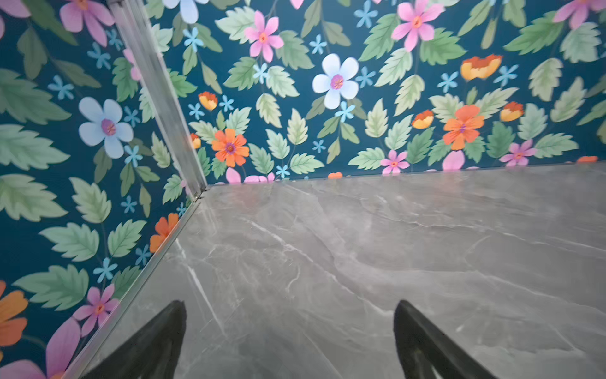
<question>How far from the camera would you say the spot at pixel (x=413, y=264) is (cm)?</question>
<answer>roughly 28.1 centimetres</answer>
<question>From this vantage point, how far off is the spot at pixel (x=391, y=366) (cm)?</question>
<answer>roughly 19.8 centimetres</answer>
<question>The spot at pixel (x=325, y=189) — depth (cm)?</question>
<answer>roughly 45.0 centimetres</answer>
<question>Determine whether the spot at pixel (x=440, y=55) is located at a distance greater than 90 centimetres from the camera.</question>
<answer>no</answer>
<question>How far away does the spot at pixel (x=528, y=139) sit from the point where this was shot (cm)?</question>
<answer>roughly 43.3 centimetres</answer>
